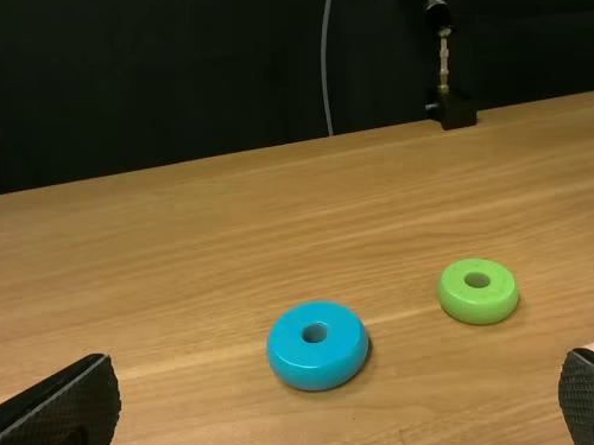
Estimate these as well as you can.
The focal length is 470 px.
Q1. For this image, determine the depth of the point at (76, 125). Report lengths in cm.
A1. 66cm

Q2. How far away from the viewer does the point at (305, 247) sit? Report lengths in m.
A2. 0.40m

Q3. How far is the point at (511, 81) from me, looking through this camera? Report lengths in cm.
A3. 71cm

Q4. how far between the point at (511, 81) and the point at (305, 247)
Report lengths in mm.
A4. 519mm

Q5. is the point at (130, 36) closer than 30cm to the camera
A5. nope

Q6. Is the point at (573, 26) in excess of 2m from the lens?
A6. nope

